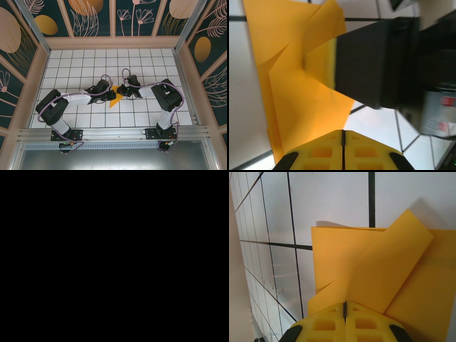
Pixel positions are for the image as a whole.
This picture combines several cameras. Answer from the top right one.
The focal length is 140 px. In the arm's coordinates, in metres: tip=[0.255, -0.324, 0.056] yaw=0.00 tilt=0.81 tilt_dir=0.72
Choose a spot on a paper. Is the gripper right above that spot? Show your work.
Paper: at (299, 99)
Where the gripper would land: (313, 124)
Gap right in the image ≈ -0.014 m
Gap up in the image ≈ 0.024 m
Image right, in the arm's axes = (cos(yaw), sin(yaw)) = (cos(0.00), sin(0.00)) = (1.000, 0.000)
Image up, in the arm's axes = (-sin(yaw), cos(yaw)) = (0.000, 1.000)
Move = gap right * image right + gap up * image up = -0.014 * (1.000, 0.000) + 0.024 * (0.000, 1.000) = (-0.014, 0.024) m
Target = tip + move = (0.255, -0.324) + (-0.014, 0.024) = (0.241, -0.300) m
Distance to move = sqrt((-0.014)^2 + 0.024^2) = 0.028 m
Lined up (within 0.02 m)? 0.028 >= 0.02, so no
